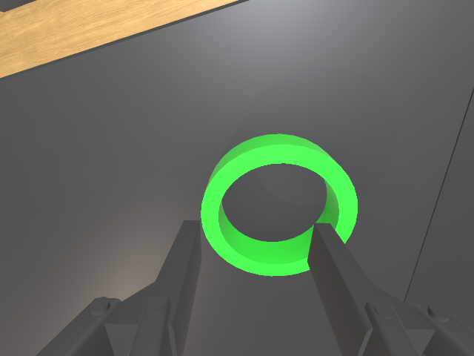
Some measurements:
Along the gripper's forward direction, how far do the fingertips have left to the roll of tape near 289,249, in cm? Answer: 4.9 centimeters.
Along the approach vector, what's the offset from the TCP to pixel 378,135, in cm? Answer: 5.9 centimeters.
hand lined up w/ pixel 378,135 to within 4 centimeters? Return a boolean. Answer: False
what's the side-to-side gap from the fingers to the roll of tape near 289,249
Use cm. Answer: Right 3.1 centimeters.
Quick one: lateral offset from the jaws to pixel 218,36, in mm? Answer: Left 19 millimeters.
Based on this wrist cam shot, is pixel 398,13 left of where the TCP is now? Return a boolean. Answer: False
